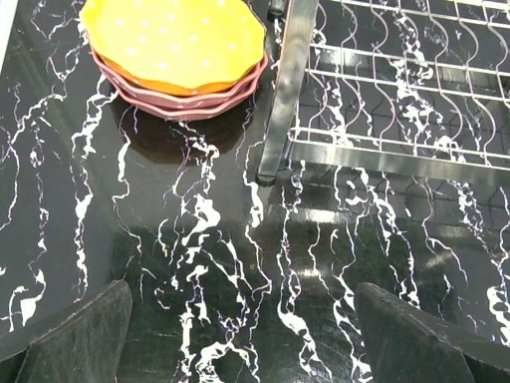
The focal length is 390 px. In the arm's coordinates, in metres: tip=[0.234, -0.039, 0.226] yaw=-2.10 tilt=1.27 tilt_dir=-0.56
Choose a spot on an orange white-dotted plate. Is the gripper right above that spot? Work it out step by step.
Orange white-dotted plate: at (176, 47)
Spot straight below the gripper: (225, 359)
Gap right in the picture ≈ -0.066 m
Gap up in the picture ≈ 0.321 m
Picture right, in the arm's axes = (cos(yaw), sin(yaw)) = (cos(-2.10), sin(-2.10)) = (-0.505, -0.863)
Picture up, in the arm's axes = (-sin(yaw), cos(yaw)) = (0.863, -0.505)
Move = gap right × picture right + gap up × picture up = -0.066 × (-0.505, -0.863) + 0.321 × (0.863, -0.505) = (0.310, -0.105) m
Goal = tip + move = (0.234, -0.039) + (0.310, -0.105) = (0.544, -0.144) m
Length of the move = √(0.310² + (-0.105)²) = 0.327 m
Lined up (within 0.02 m)? 0.327 ≥ 0.02, so no
